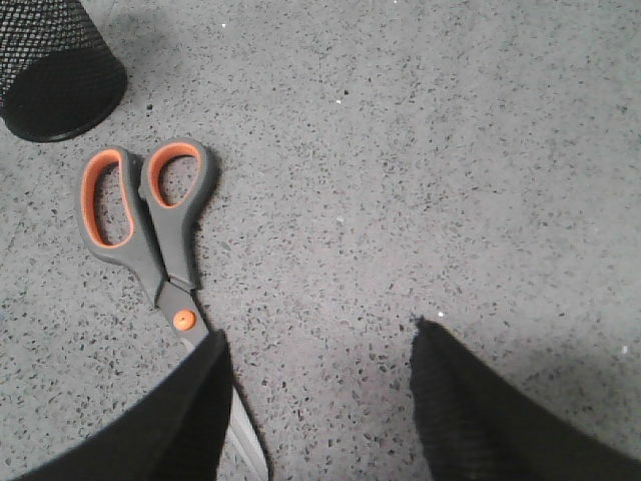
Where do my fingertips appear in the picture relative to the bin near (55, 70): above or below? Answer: below
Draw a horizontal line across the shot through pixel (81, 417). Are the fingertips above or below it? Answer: above
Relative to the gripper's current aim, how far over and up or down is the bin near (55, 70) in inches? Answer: left 6.1; up 2.2
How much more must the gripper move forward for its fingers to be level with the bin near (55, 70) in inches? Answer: 8.1
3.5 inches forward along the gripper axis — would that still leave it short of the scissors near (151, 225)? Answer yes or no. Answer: yes
